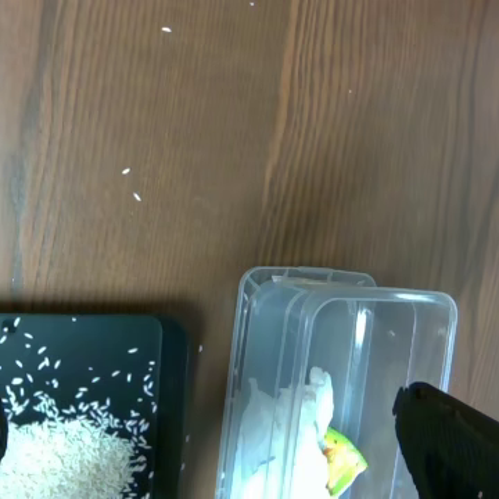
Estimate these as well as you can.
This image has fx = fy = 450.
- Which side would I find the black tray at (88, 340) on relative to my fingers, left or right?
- left
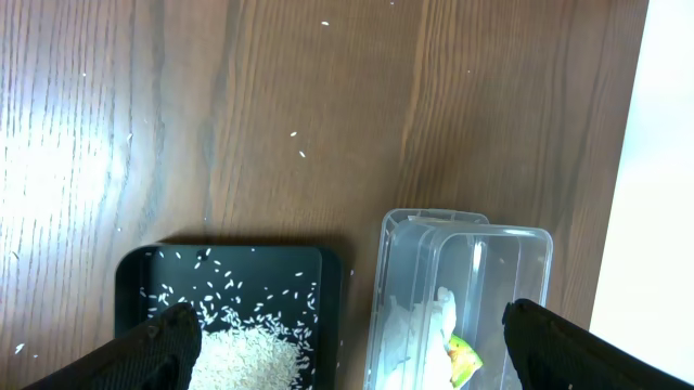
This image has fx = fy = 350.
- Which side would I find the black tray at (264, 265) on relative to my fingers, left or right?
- left
